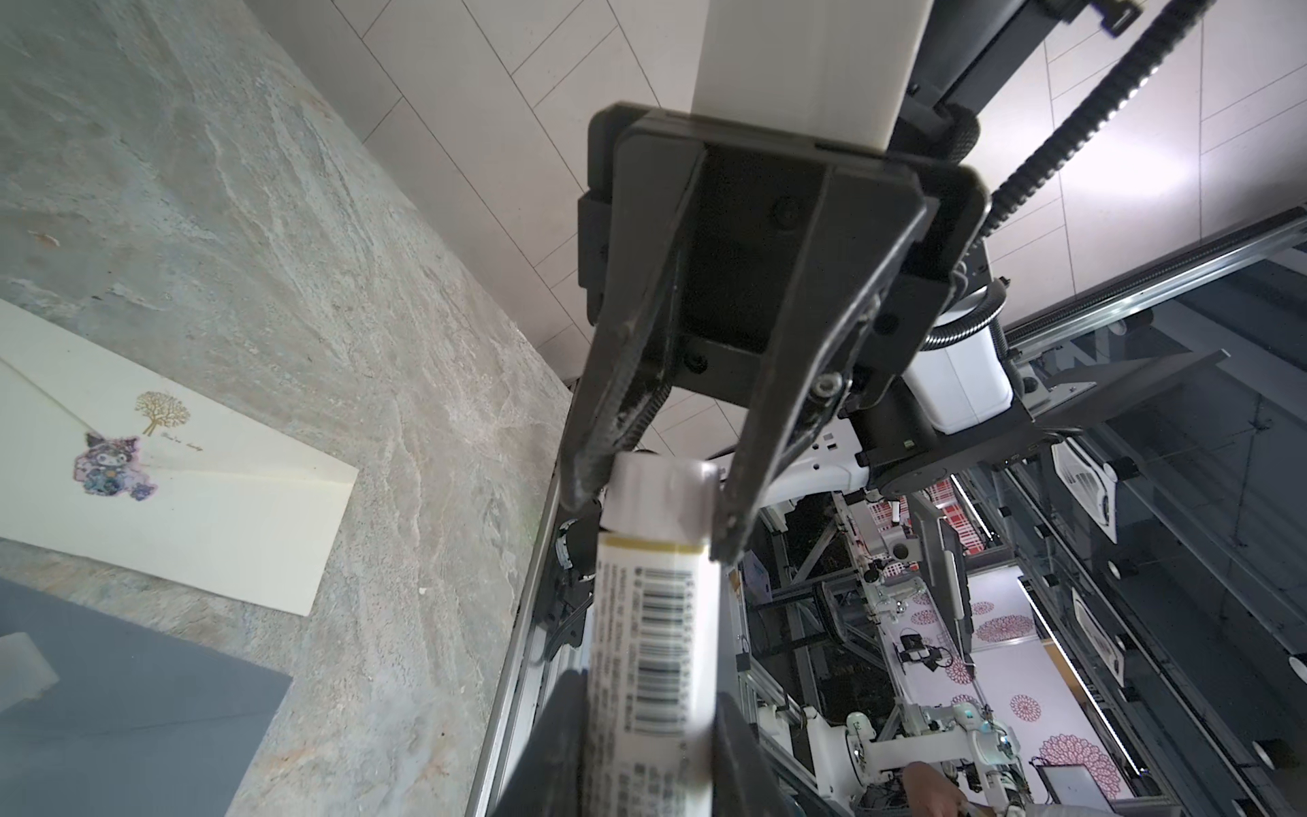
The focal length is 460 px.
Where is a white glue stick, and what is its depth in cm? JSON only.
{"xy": [651, 687], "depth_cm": 7.7}
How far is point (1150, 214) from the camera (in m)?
0.583
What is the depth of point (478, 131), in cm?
57.5
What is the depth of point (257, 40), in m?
0.456
